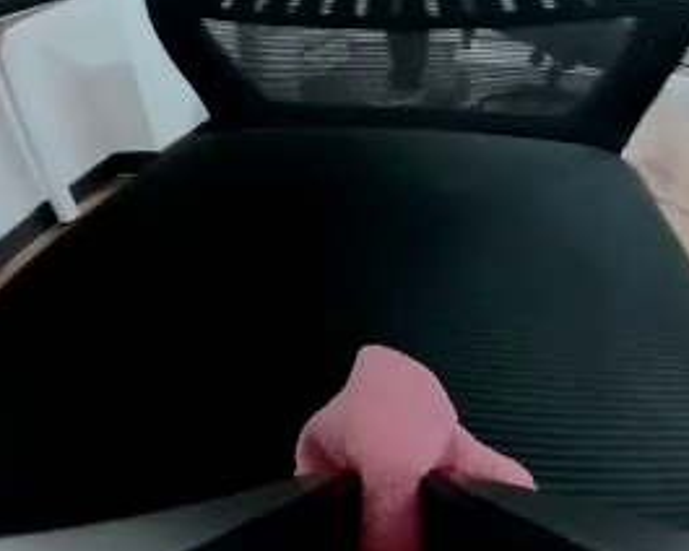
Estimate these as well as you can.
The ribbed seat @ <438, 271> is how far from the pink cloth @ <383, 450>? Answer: Best guess: 13.6 centimetres.
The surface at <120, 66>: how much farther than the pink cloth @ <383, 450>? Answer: 116.1 centimetres.
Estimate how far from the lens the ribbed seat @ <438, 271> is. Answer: It's roughly 22.0 centimetres from the lens.
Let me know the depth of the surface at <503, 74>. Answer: About 30.8 centimetres.
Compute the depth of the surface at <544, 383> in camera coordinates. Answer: About 15.5 centimetres.
